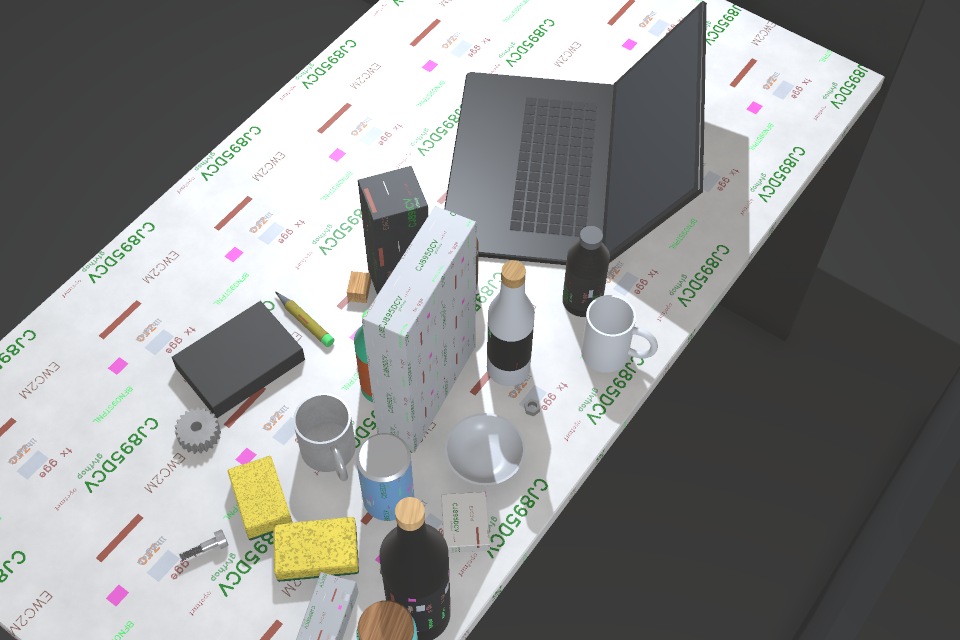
What depth does the camera see the surface at 849,288 at?
A: 12.38 metres
B: 2.75 metres
C: 1.30 metres
D: 5.84 metres
B: 2.75 metres
What is the Euclidean distance between the marker at 306,320 and the bottle at 510,328?
A: 0.19 metres
B: 0.32 metres
C: 0.55 metres
B: 0.32 metres
How far apart, point to point, are the can at 384,474 and the surface at 849,288?
A: 1.60 metres
B: 0.86 metres
C: 2.98 metres
A: 1.60 metres
